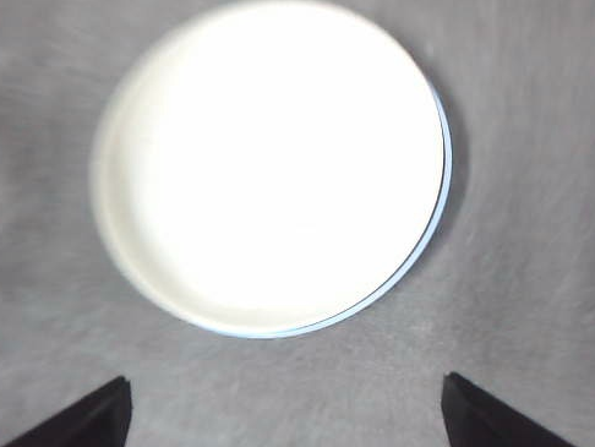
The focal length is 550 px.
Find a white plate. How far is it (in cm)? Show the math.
Location: (272, 157)
Endpoints: (145, 293), (396, 42)
Apparent size = sqrt((396 - 145)**2 + (293 - 42)**2) = 355 px
Actual size ~ 20.9 cm
Depth = focal length * actual size / apparent size = 550 * 20.9 / 355 = 32.4 cm
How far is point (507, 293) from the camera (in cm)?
29.4
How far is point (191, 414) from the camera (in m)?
0.319
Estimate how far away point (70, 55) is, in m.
0.423
